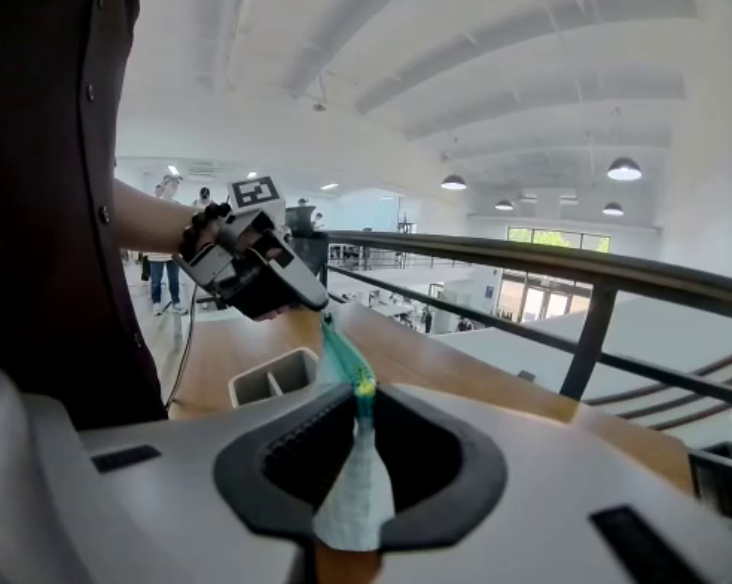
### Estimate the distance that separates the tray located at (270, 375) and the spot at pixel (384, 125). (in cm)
I'd say 563.0 cm.

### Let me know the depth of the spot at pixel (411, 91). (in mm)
That's 3028 mm.

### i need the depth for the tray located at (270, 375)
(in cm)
Depth: 31.3 cm.

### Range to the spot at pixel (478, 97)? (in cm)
Somewhere near 288.2 cm.

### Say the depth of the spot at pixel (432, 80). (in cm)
The spot at pixel (432, 80) sits about 266.8 cm away.

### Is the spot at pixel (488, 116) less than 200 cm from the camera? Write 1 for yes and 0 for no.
0

